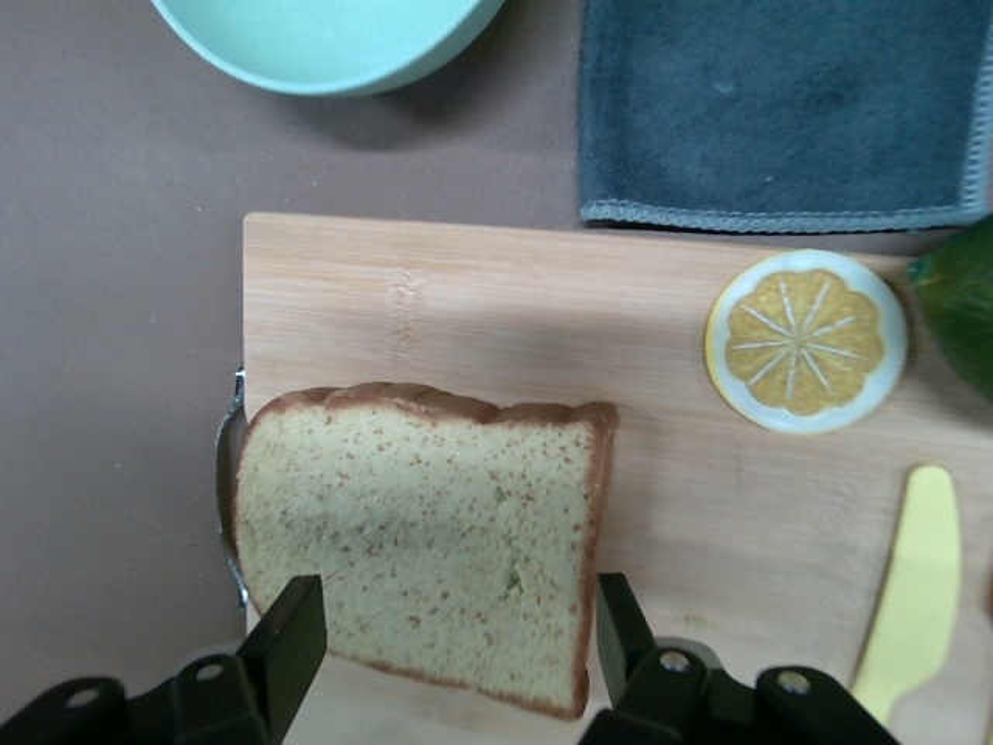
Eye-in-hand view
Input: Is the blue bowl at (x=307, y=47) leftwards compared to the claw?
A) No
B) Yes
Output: B)
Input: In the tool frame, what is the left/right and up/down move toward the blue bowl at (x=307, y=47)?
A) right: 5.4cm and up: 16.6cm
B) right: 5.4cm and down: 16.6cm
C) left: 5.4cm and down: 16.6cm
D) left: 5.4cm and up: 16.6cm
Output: D)
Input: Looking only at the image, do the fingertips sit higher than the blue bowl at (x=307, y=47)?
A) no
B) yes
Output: A)
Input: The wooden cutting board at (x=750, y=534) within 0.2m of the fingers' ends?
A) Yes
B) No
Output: A)
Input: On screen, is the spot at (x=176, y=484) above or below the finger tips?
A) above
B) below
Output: A)
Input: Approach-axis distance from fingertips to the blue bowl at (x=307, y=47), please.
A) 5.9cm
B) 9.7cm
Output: A)
